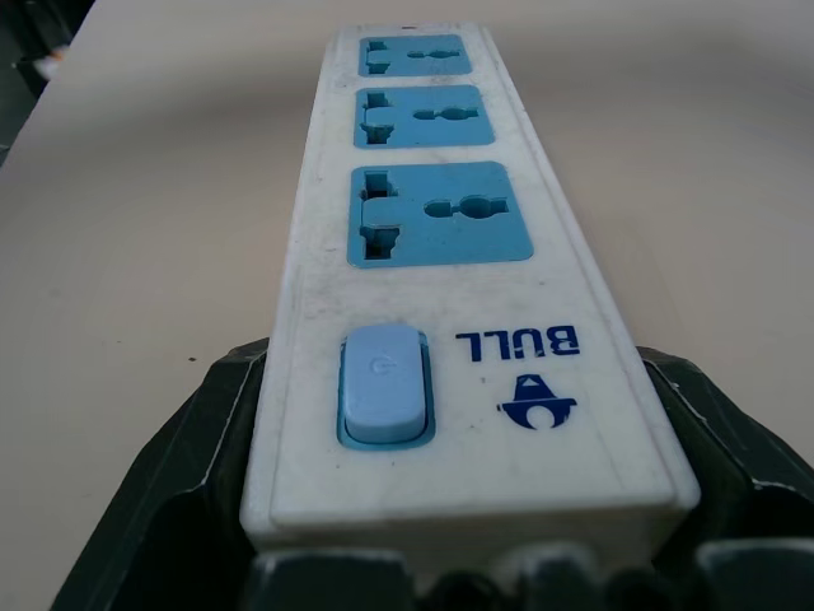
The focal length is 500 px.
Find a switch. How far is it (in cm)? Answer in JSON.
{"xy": [383, 406], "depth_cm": 6.4}
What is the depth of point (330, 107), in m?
0.13
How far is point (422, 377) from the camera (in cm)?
6.6
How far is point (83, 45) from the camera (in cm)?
30.7
